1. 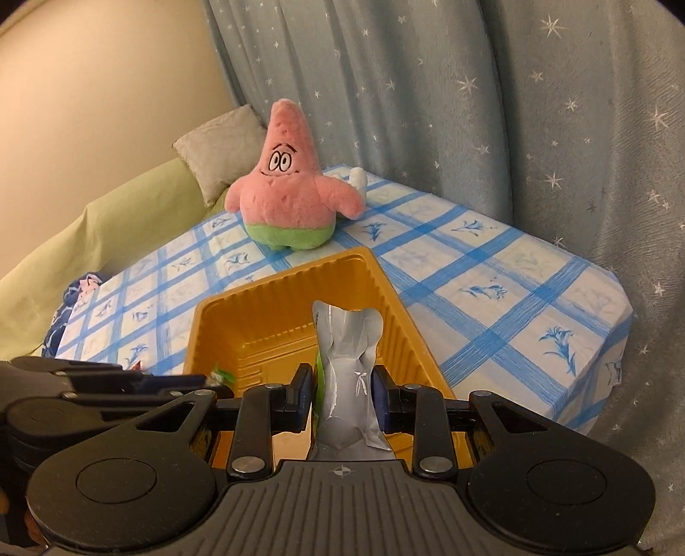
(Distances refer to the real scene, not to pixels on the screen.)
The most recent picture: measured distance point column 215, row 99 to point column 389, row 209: 144 cm
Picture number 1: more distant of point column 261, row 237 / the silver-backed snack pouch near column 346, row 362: point column 261, row 237
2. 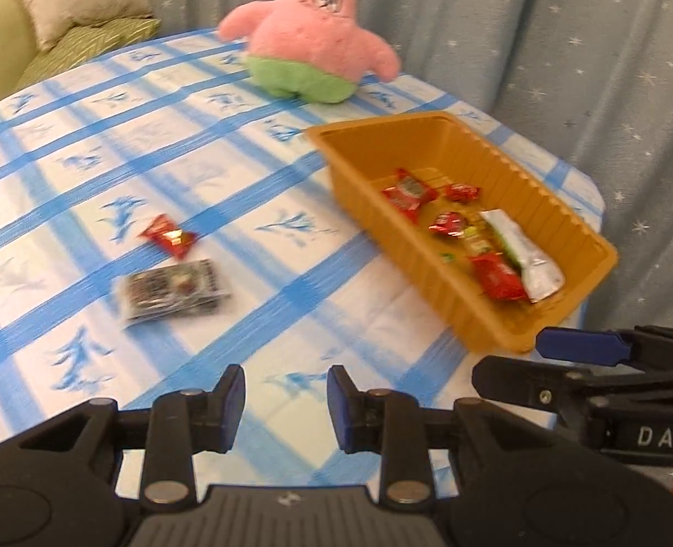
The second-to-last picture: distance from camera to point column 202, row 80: 132 cm
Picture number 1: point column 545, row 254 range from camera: 39 cm
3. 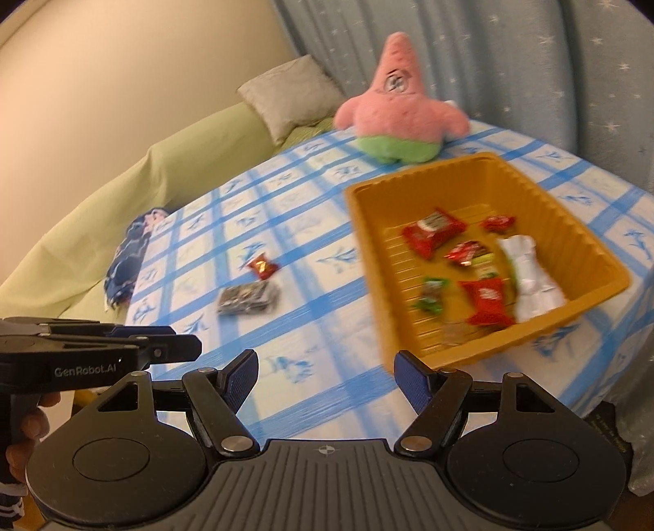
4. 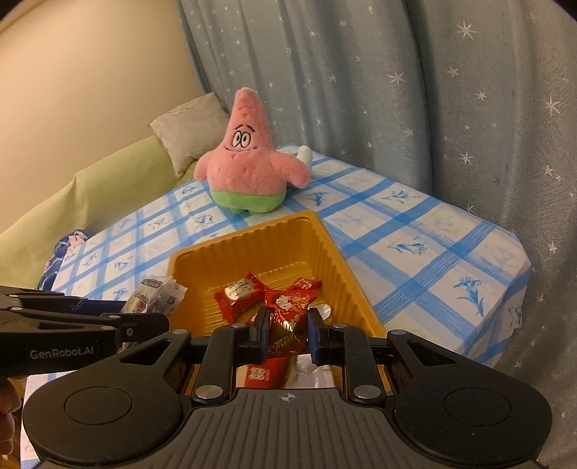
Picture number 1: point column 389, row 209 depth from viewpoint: 59 cm
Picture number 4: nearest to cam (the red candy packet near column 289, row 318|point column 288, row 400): point column 288, row 400
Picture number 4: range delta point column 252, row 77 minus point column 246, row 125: 46 cm
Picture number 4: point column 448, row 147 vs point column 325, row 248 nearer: point column 325, row 248
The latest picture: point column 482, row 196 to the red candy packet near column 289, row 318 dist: 50 cm
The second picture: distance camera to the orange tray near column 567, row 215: 38 cm
